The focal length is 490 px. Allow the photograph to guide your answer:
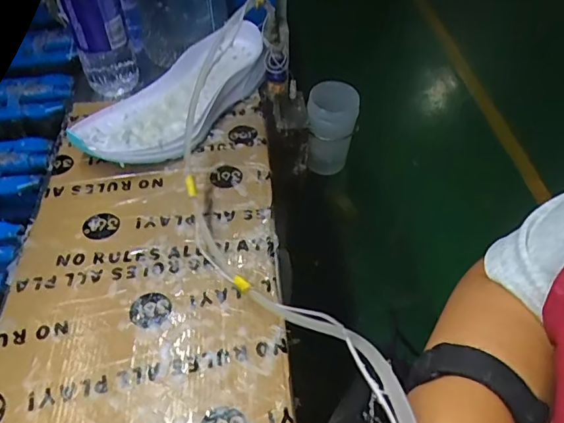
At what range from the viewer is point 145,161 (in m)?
0.503

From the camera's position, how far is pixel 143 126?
1.771ft

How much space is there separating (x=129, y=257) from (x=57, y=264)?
0.064 m

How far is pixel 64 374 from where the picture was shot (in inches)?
14.53

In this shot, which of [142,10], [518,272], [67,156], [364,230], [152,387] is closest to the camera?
[518,272]

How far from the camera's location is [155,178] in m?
0.512

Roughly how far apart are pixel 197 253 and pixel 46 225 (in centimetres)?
15.2

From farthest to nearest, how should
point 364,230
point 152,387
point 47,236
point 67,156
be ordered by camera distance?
point 364,230 → point 67,156 → point 47,236 → point 152,387

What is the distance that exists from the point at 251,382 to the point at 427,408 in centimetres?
16.8

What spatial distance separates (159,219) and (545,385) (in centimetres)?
34.8

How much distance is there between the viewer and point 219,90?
53.4cm

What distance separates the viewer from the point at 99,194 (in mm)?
497

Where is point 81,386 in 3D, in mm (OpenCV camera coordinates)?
(-150, 131, 364)

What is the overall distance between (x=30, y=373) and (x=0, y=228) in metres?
0.213

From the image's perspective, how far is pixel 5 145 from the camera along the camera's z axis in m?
0.609

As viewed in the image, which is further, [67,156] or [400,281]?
[400,281]

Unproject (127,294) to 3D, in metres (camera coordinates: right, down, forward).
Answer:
(-0.133, 0.072, 0.418)

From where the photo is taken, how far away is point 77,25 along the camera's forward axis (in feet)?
1.763

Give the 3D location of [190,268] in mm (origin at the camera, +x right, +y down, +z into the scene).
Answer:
(-82, 51, 436)

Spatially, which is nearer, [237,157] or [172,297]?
[172,297]

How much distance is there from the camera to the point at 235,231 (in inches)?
18.29

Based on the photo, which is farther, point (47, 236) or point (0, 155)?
point (0, 155)

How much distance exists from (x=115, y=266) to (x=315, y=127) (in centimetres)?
38.2
